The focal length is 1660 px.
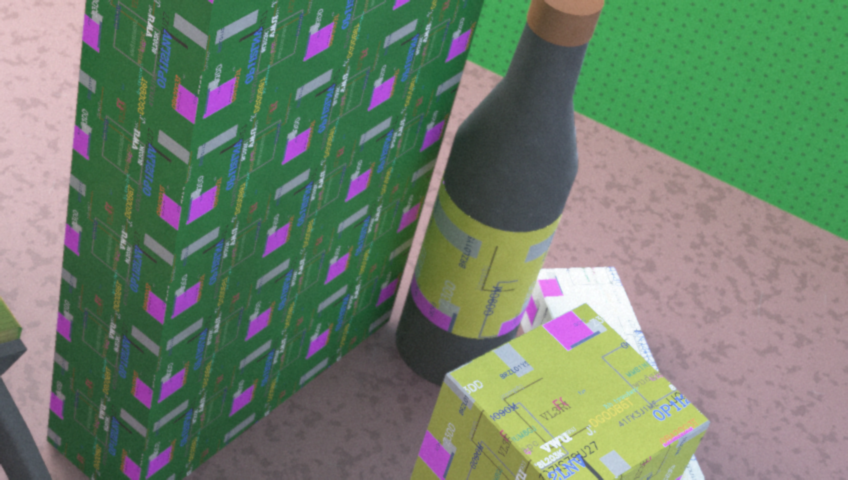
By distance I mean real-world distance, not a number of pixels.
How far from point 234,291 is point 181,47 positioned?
15.3 centimetres

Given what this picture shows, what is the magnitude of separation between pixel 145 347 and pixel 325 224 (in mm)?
102

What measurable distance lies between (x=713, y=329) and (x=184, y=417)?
327 mm

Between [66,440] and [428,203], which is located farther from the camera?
[428,203]

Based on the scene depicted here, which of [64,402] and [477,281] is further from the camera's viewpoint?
[477,281]

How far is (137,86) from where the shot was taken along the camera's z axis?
0.601m

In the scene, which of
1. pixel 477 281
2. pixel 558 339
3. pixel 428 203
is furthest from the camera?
pixel 428 203

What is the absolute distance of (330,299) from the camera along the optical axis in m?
0.790

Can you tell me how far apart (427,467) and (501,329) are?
0.210 m

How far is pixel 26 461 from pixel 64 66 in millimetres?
400

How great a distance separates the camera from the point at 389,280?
2.748 ft

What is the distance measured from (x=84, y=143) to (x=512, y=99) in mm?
200

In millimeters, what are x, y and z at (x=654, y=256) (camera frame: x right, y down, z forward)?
(132, 9, 954)

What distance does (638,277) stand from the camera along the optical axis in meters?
0.939

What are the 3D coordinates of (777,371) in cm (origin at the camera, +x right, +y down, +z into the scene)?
(19.3, 7.2, 90.9)

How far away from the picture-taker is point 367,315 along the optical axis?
842mm

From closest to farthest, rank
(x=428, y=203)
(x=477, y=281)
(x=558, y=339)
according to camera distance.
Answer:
(x=558, y=339), (x=477, y=281), (x=428, y=203)

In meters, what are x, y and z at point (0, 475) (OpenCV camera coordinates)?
(-0.192, 0.107, 0.755)

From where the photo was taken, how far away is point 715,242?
974 millimetres

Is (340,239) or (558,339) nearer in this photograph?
(558,339)

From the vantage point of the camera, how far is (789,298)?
95.3 cm

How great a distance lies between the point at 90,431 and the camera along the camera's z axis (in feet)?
2.435

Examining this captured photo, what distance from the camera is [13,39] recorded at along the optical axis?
38.13 inches
